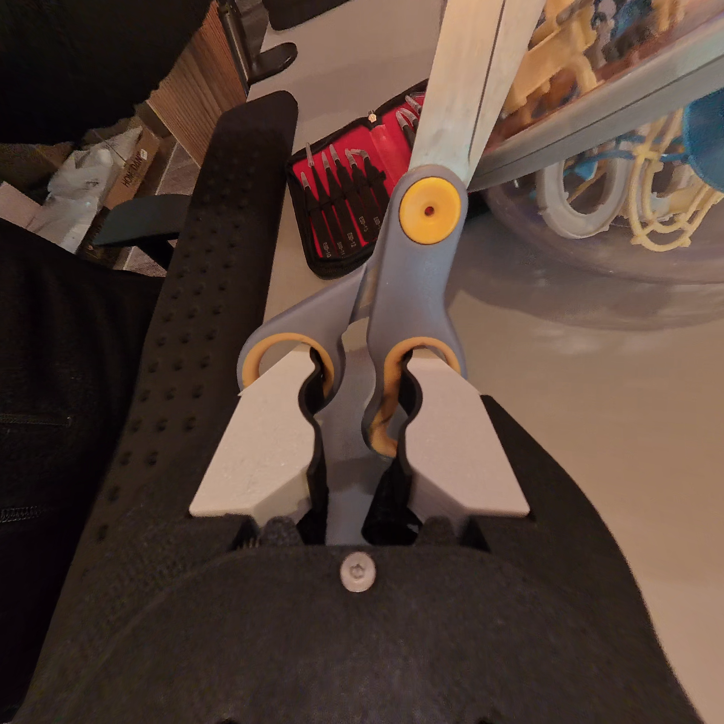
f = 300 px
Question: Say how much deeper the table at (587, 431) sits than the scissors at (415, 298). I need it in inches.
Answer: Around 1.9 inches, I think.

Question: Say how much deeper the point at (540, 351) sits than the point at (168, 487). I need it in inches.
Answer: Around 4.0 inches, I think.

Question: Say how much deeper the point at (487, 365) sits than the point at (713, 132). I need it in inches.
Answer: Around 3.6 inches, I think.

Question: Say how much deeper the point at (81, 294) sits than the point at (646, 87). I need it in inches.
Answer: Around 6.0 inches, I think.

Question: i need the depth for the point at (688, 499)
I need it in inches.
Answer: The depth is 5.0 inches.

